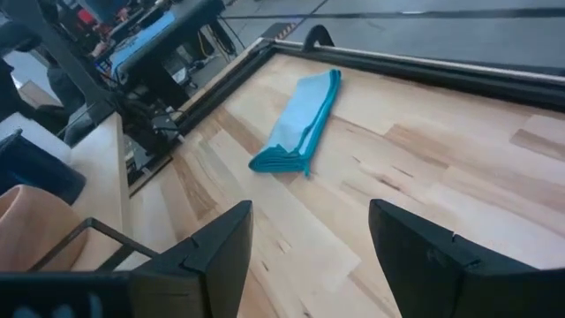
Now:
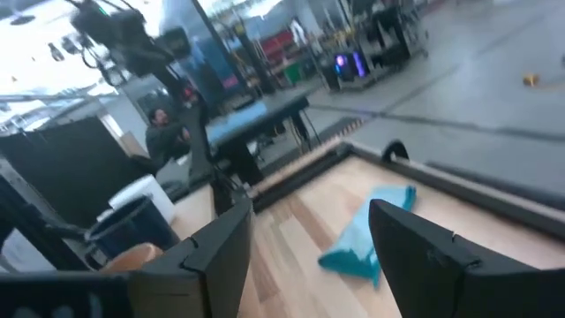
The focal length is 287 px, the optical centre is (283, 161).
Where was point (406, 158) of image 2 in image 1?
[331, 46]
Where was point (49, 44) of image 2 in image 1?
out of view
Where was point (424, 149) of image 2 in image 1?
[355, 46]
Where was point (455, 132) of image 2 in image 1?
[384, 23]
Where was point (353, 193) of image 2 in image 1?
[280, 91]
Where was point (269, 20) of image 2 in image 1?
out of view
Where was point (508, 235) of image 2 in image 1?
[428, 98]
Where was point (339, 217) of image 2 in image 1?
[268, 119]
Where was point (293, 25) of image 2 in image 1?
out of view
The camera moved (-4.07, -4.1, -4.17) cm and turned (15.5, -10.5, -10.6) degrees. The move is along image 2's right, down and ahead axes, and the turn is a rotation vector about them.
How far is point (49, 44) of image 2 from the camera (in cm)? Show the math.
Match in image 1: out of view, so can't triangulate
Depth ≈ 389.5 cm
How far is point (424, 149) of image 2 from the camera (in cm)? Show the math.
Match in image 1: (355, 46)
Lens distortion: small
Without the rotation = (355, 46) rotated by (-15.5, 10.5, 10.6) degrees = (421, 144)
Shift in y = 144 − 149 = -5 px, too small to triangulate
Depth ≈ 234.6 cm
